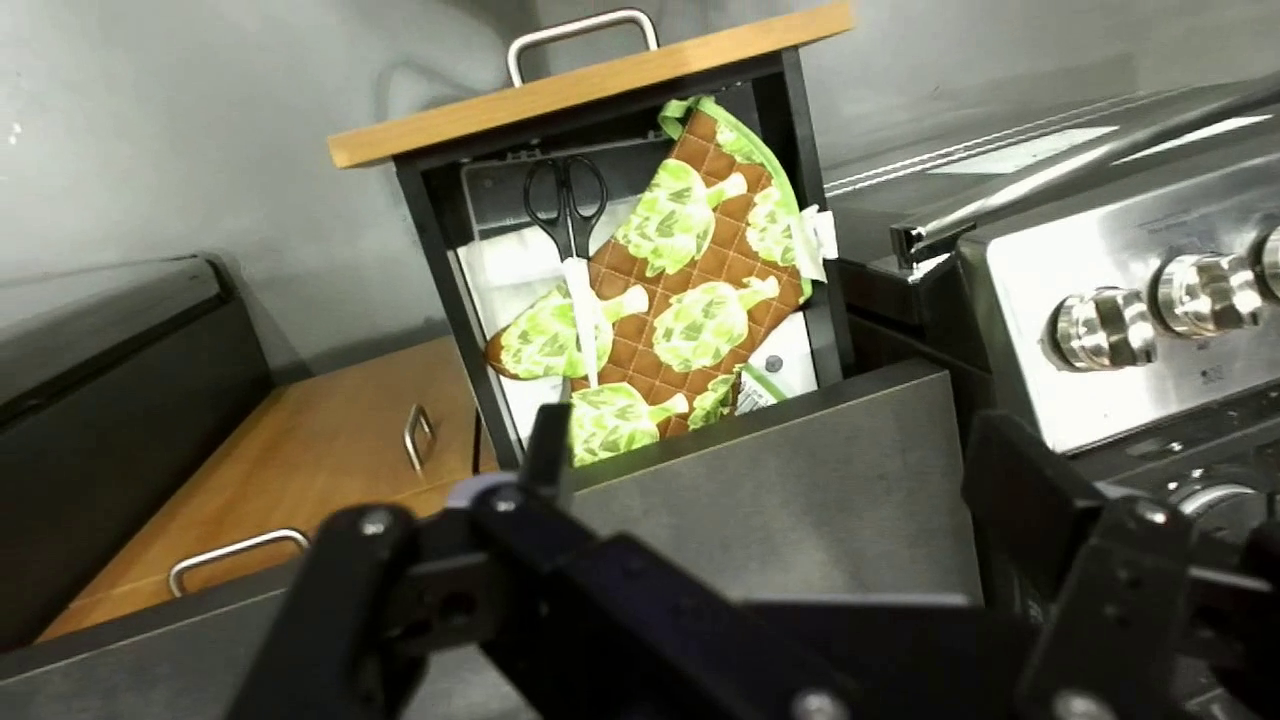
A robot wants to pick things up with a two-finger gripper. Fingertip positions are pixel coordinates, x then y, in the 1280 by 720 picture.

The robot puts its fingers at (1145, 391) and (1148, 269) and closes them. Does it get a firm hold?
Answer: No

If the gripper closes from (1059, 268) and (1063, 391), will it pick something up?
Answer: No

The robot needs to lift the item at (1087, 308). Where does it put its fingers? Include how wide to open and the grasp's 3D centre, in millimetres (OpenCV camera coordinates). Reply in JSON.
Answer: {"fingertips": [[1098, 391], [1100, 268]], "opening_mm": 71, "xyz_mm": [267, -17, 427]}

